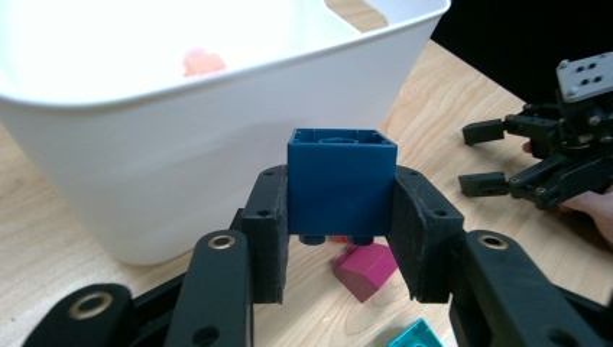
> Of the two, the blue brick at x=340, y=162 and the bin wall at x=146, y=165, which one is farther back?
The bin wall, it's more distant.
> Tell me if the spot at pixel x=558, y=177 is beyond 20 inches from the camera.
no
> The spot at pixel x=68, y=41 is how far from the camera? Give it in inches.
Somewhere near 8.8 inches.
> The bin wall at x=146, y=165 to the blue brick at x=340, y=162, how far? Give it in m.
0.077 meters
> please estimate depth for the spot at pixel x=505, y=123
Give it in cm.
33.3 centimeters, roughly.
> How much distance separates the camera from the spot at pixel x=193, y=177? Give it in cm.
14.7 centimeters.
